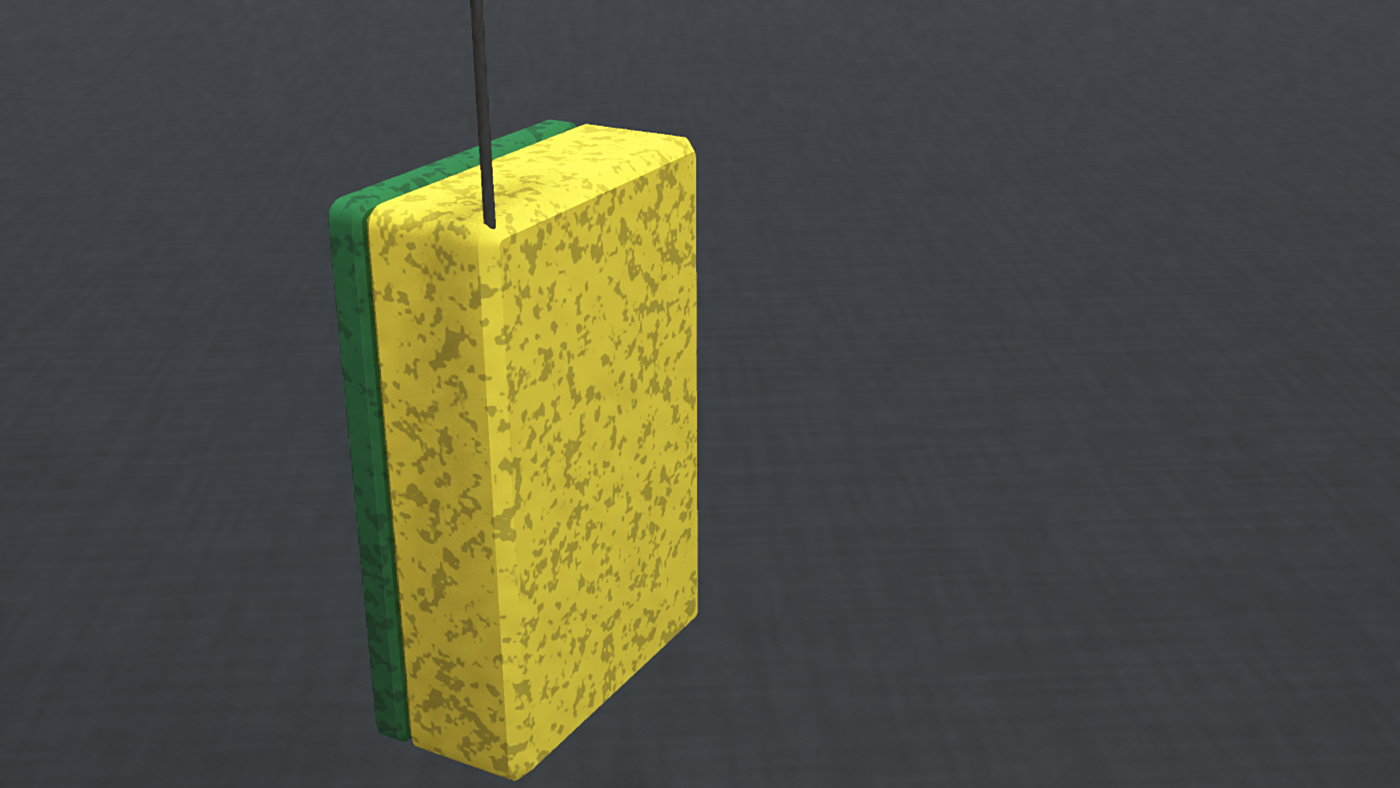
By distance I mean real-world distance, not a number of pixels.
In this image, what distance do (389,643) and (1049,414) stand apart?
337mm

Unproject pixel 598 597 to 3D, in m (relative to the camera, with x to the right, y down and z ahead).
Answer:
(-0.016, 0.032, 0.256)

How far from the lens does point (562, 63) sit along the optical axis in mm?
1059

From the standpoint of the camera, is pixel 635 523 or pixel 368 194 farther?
pixel 635 523

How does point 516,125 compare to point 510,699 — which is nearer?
point 510,699

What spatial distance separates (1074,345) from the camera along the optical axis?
0.599 meters

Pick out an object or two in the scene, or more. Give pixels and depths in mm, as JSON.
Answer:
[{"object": "sponge", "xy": [521, 431], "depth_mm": 227}]

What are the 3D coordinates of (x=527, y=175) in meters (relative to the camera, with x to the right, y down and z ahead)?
(-0.025, -0.031, 0.236)

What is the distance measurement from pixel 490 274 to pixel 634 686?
0.658 feet

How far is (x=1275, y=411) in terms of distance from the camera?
0.543 metres

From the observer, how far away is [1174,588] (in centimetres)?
43.7

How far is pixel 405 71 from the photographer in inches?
40.93

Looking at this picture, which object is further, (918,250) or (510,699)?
(918,250)

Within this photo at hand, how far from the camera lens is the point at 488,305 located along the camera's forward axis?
216mm

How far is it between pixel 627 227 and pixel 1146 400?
1.150 feet

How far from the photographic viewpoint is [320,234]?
72.8 cm

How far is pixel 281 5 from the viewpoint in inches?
49.72

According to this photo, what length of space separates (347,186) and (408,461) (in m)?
0.591
